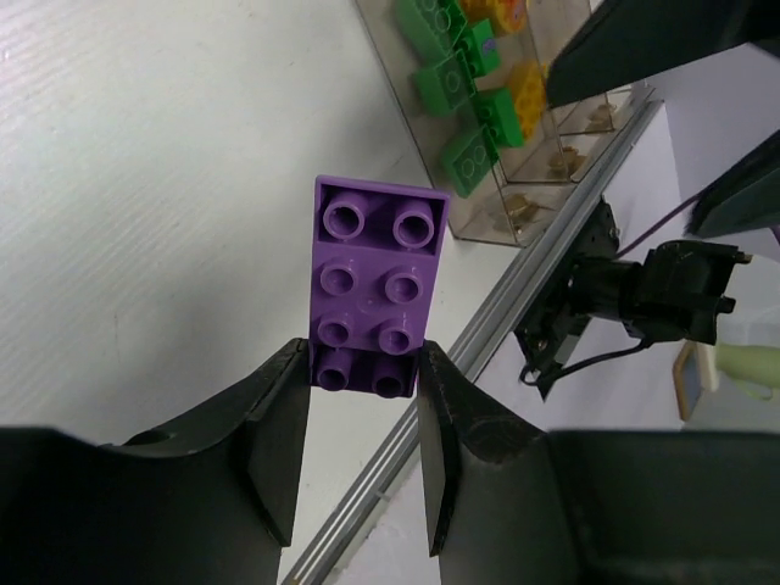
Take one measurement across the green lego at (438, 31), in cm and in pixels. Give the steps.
True size ≈ 4.0 cm
Endpoints: (402, 31), (462, 31)
Size in the image = 462 − 402 = 60 px
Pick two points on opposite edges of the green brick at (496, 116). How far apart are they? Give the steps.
True size ≈ 4.2 cm
Endpoints: (489, 90), (506, 146)
Size in the image = √((506 − 489)² + (146 − 90)²) = 59 px
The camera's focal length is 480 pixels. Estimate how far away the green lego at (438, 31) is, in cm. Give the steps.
Depth = focal length × true size ÷ size in the image = 480 × 4.0 ÷ 60 = 32.0 cm
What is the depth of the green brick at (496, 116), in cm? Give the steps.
Depth = focal length × true size ÷ size in the image = 480 × 4.2 ÷ 59 = 34.2 cm
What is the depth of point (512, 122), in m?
0.35
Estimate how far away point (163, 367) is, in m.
0.25
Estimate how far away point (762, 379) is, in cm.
84.0
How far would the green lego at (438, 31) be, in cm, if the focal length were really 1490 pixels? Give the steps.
Depth = focal length × true size ÷ size in the image = 1490 × 4.0 ÷ 60 = 99.3 cm
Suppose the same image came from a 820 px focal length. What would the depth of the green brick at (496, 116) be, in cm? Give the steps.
Depth = focal length × true size ÷ size in the image = 820 × 4.2 ÷ 59 = 58.4 cm
